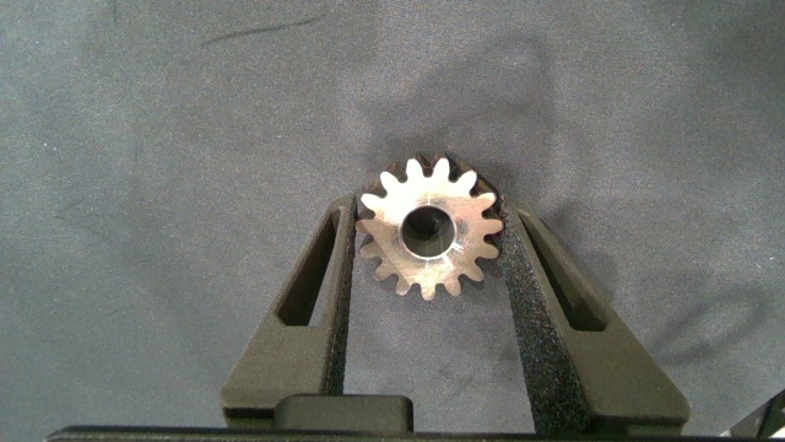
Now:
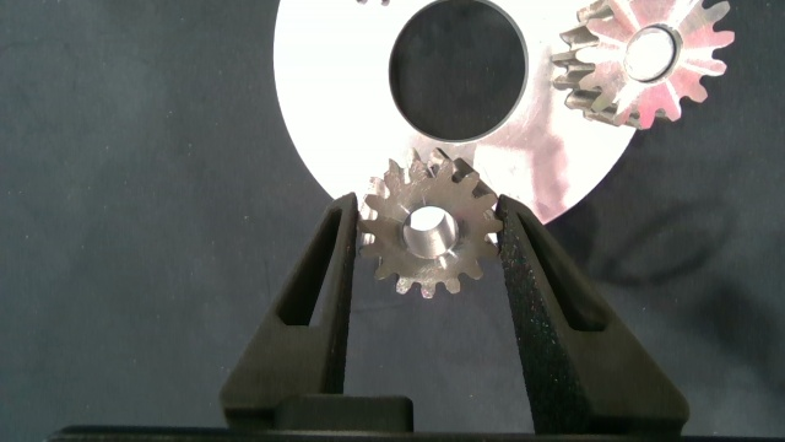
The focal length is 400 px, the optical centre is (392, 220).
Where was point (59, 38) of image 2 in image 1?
out of view
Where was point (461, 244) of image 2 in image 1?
moved
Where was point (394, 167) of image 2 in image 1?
moved
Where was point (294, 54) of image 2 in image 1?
out of view
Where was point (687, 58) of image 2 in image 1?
out of view
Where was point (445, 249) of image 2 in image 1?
moved
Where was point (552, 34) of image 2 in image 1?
out of view
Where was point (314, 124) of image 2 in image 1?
out of view
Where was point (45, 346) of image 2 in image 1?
out of view
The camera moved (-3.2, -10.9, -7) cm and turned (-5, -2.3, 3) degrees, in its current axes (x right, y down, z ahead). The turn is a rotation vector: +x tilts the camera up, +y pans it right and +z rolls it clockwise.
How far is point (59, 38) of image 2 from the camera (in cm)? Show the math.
Same point in image 1: out of view, so can't triangulate
Depth by eye ≈ 16.0 cm
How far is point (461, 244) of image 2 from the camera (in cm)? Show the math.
Same point in image 1: it moved, so can't triangulate
Depth by eye ≈ 11.5 cm
